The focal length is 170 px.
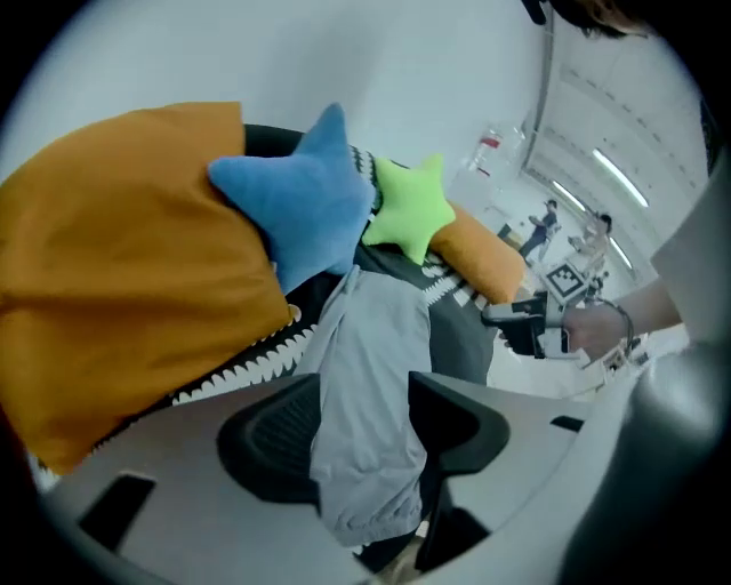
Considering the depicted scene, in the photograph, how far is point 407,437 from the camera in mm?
201

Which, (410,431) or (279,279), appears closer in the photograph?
(410,431)

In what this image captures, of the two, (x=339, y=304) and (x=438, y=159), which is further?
(x=438, y=159)

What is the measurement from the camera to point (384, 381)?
25.7 cm

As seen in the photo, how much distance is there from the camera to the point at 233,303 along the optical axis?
18.2 cm

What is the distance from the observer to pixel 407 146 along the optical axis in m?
0.58

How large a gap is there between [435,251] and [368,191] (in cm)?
40.2

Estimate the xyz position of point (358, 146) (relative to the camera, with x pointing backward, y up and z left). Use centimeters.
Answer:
(-45.3, 43.9, 2.1)

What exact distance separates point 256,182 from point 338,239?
157 mm

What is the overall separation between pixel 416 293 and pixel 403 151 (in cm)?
58.3

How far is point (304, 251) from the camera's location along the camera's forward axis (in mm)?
267

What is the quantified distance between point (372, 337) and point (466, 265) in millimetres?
444

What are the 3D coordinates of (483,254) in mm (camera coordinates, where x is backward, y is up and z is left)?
(-533, 115, -418)

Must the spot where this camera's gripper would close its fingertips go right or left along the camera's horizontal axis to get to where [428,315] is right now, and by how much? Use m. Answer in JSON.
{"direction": "right", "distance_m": 0.149}

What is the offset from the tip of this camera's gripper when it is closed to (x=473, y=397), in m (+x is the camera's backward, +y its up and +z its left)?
(0.056, 0.011, -0.034)

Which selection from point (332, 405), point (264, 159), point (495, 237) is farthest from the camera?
point (495, 237)

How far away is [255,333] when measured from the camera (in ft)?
0.72

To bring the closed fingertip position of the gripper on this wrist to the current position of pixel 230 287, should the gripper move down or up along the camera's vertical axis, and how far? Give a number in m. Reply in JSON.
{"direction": "up", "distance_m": 0.053}

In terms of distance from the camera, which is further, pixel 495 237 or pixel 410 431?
pixel 495 237

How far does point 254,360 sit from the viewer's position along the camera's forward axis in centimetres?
21.5

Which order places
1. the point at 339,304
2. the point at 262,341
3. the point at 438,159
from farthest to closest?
the point at 438,159, the point at 339,304, the point at 262,341

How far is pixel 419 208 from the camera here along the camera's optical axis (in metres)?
0.48

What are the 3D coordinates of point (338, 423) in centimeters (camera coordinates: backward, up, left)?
(-19.1, -17.9, 3.4)

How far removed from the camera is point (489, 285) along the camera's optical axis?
51.2 cm

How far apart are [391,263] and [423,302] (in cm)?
16.0

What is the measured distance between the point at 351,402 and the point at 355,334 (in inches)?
4.72

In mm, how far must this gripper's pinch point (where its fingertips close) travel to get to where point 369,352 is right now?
191
